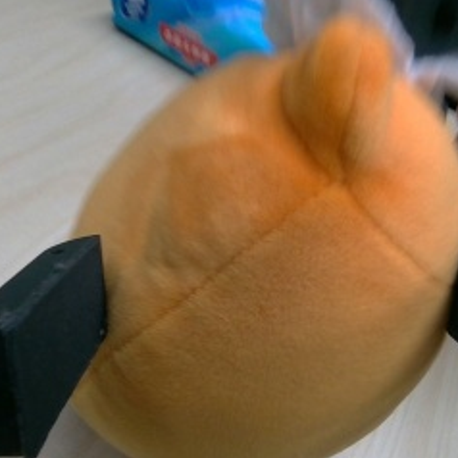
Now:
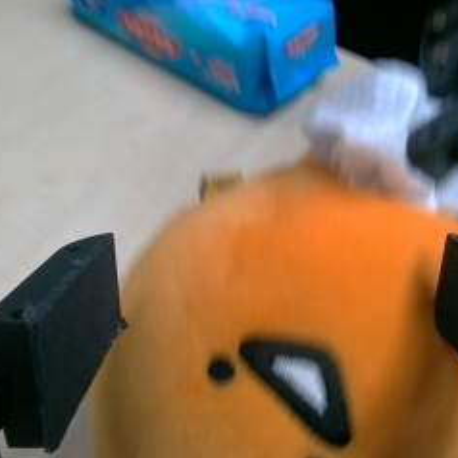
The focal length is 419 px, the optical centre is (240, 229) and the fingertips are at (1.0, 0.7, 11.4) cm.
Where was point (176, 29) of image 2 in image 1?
[214, 42]
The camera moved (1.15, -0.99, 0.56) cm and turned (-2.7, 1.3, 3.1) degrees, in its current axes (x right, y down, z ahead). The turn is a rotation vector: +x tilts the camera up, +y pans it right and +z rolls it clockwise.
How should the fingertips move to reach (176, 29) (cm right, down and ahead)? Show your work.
In image 1: (214, 42)
Lens distortion: small
Without the rotation = (214, 42) rotated by (2.7, -1.3, -3.1) degrees = (193, 19)
Disparity in x = 193 - 176 = 17 px
Pixels from centre = 193 - 240 = -47 px
Depth = (focal length · move right - pixels from centre · move ahead) / disparity = (419 · 1.15 - (-47) · 0.56) / 17 = (481.85 - (-26.32)) / 17 = 508.17 / 17 = 29.9 cm
Right of the camera = (x - centre x) · depth / focal length = (176 - 240) · 29.9 / 419 = -4.6 cm
Down from the camera = (y - centre y) · depth / focal length = (29 - 229) · 29.9 / 419 = -14.3 cm
From the fingertips = (right, down, depth) - fingertips = (-4.6, -14.3, 29.9) - (1.0, 0.7, 11.4) = (-5.6, -15.0, 18.5) cm
Between the fingers? no
